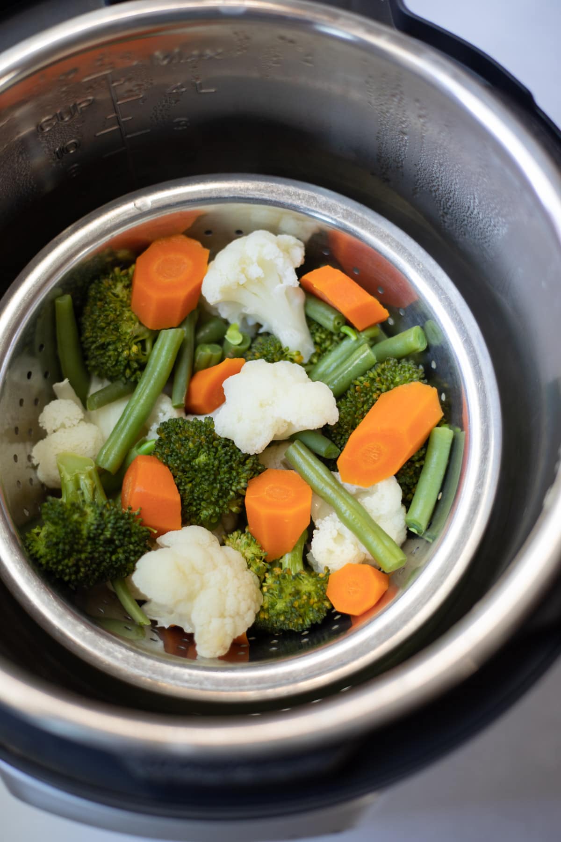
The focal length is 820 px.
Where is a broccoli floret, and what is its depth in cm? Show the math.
Position in the image: (86, 530)
Opposite edges: (59, 456), (104, 581)
Size in the image = √((104 − 59)² + (581 − 456)²) = 133 px
True size ≈ 4.8 cm
Distance = focal length × true size / size in the image = 820 × 4.8 / 133 = 29.6 cm
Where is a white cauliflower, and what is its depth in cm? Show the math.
Position in the image: (199, 589)
Opposite edges: (152, 550), (245, 629)
Size in the image = √((245 − 152)² + (629 − 550)²) = 122 px
True size ≈ 4.4 cm
Distance = focal length × true size / size in the image = 820 × 4.4 / 122 = 29.6 cm
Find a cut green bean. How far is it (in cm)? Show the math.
Position in the image: (141, 400)
Opposite edges: (106, 469), (178, 328)
Size in the image = √((178 − 106)² + (469 − 328)²) = 158 px
True size ≈ 6.4 cm
Distance = focal length × true size / size in the image = 820 × 6.4 / 158 = 33.2 cm
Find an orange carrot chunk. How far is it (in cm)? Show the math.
Position in the image: (389, 433)
Opposite edges: (344, 482), (433, 387)
Size in the image = √((433 − 344)² + (482 − 387)²) = 130 px
True size ≈ 4.9 cm
Distance = focal length × true size / size in the image = 820 × 4.9 / 130 = 30.9 cm
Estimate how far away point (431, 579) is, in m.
0.283
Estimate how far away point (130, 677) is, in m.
0.278
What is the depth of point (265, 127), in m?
0.343
